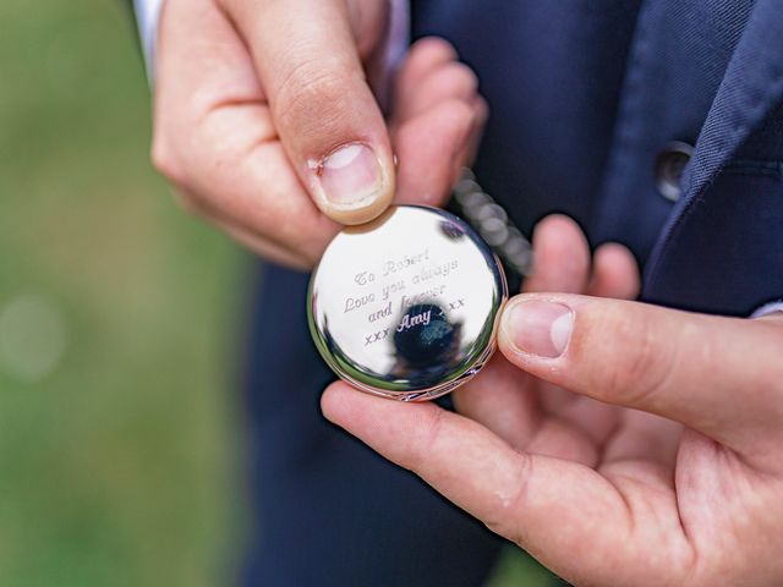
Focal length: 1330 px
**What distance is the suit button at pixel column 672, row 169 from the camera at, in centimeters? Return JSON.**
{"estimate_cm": 36.6}

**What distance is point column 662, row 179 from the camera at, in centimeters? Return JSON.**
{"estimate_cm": 36.9}

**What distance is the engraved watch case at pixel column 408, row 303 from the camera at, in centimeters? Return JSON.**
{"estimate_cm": 35.3}

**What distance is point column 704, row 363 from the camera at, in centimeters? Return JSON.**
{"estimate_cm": 31.6}

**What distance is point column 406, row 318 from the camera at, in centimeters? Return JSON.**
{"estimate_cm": 35.3}

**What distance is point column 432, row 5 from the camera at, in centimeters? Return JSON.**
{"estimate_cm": 40.4}

